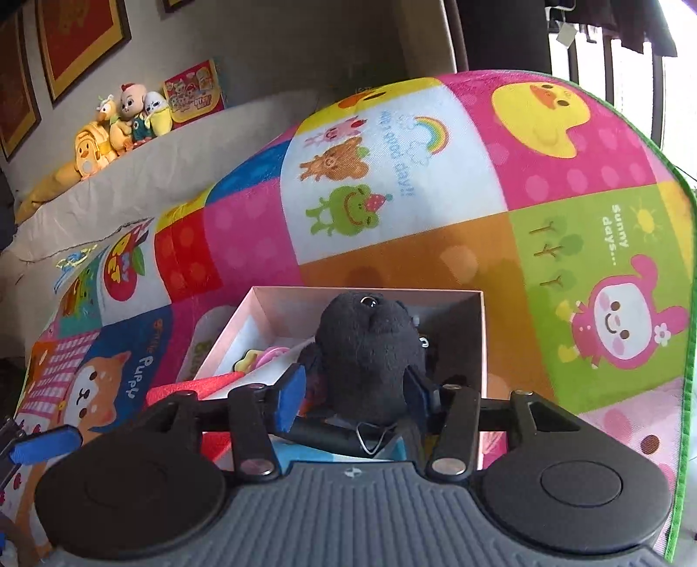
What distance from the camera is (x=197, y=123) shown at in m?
0.865

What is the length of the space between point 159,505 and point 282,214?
0.289m

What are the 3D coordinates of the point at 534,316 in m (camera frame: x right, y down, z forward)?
(0.158, 0.020, 0.252)

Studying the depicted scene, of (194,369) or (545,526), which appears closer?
(545,526)

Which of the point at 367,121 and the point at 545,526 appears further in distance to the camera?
the point at 367,121

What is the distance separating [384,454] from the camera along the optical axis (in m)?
0.171

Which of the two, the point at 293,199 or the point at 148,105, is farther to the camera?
the point at 148,105

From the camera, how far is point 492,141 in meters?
0.261

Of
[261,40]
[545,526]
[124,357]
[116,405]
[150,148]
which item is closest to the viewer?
[545,526]

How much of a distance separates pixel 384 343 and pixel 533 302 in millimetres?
165

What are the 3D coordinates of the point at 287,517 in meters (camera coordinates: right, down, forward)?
(-0.011, 0.036, 0.043)

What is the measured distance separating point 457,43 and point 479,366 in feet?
1.795

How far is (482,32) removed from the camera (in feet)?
1.654

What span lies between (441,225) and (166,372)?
1.079 ft

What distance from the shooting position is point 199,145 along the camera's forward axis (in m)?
0.874

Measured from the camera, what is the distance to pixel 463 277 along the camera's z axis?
0.891 feet

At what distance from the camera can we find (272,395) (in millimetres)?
95

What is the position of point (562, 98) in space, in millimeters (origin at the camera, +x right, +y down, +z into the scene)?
(230, -213, 253)

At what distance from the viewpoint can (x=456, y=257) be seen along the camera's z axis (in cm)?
27.0

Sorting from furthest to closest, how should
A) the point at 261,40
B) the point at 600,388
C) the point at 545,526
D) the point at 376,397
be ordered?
the point at 261,40 → the point at 600,388 → the point at 376,397 → the point at 545,526

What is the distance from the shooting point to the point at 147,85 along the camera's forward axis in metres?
0.910

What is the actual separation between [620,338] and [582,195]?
135 millimetres

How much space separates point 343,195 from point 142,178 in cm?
106.6
